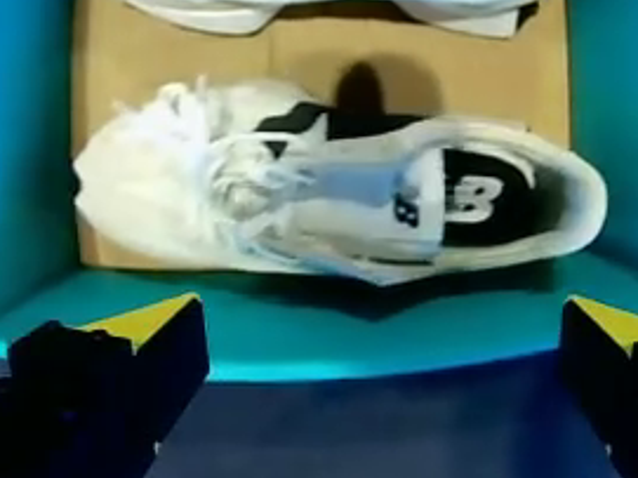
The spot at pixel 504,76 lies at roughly 305 millimeters from the camera.
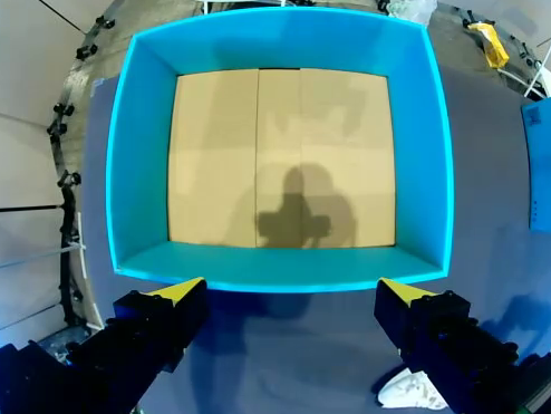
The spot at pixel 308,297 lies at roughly 349 millimeters from the camera.
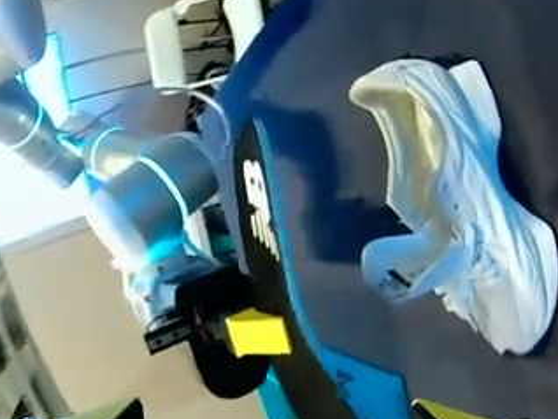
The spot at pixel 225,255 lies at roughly 1934 millimeters from the camera.
